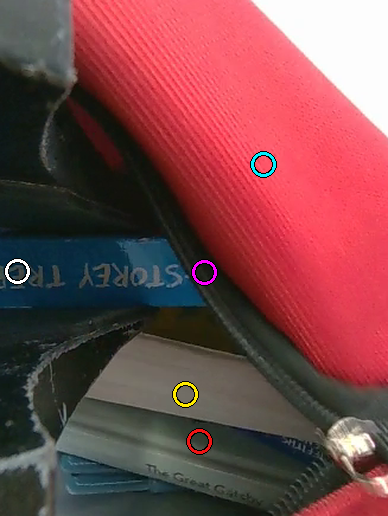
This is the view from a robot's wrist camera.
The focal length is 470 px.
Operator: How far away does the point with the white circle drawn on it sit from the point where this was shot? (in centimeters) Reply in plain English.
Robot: I'd say 11.5 cm.
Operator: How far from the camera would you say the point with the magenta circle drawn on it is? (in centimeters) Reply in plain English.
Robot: It's roughly 9.9 cm from the lens.
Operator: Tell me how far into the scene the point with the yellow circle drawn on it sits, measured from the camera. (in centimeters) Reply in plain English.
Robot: Depth: 21.3 cm.
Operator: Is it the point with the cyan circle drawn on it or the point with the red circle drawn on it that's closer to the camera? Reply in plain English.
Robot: The point with the cyan circle drawn on it sits closer.
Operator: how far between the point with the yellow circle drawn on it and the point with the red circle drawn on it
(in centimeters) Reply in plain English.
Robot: I get 2.4 cm.
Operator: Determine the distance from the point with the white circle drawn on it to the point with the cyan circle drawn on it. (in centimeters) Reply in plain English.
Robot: Estimated: 6.6 cm.
